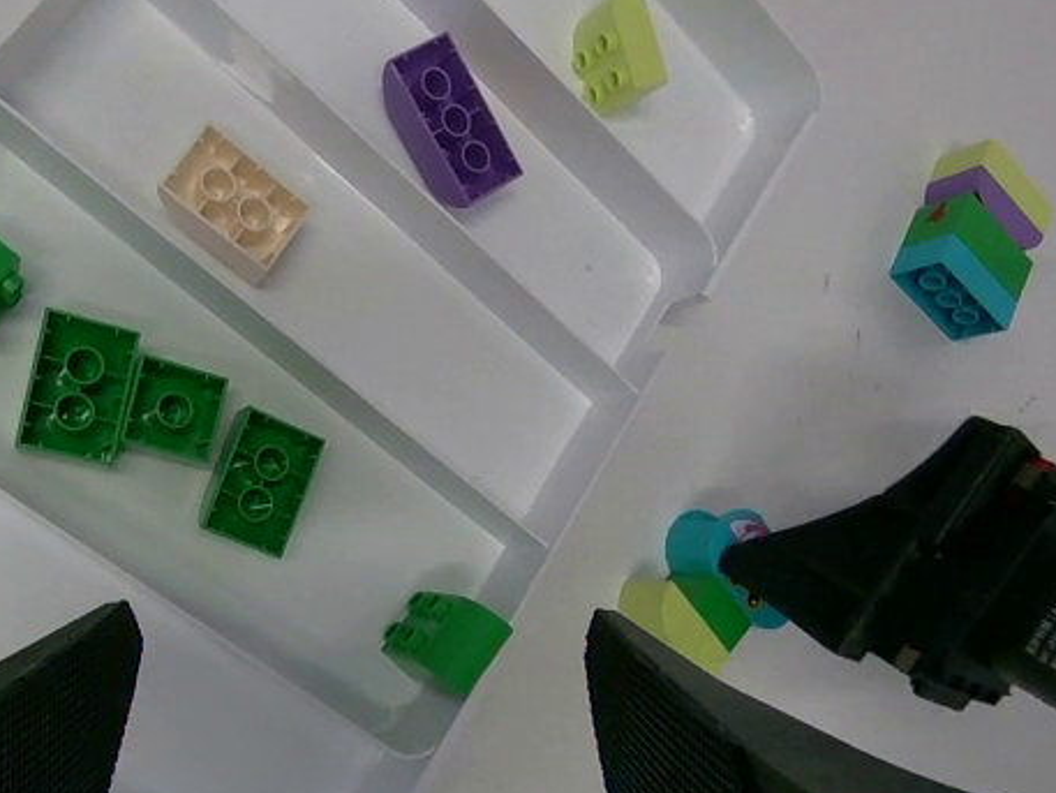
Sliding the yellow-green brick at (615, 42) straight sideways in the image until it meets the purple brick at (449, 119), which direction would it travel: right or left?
left
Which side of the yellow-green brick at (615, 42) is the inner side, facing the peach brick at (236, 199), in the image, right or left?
left
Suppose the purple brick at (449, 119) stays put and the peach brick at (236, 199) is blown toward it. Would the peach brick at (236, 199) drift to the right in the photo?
yes
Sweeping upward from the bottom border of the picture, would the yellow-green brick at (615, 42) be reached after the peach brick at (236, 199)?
yes
